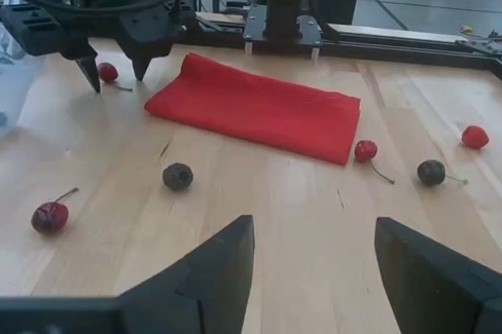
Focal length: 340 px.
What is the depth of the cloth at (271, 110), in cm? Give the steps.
True span: about 22.5 cm
Endpoints: (169, 83), (353, 133)
Span in the image = sqrt((353 - 169)^2 + (133 - 83)^2) = 191 px
Depth = focal length * true span / span in the image = 340 * 22.5 / 191 = 40.1 cm
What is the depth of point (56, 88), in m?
0.403
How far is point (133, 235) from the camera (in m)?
0.248
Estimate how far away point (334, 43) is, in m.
0.563
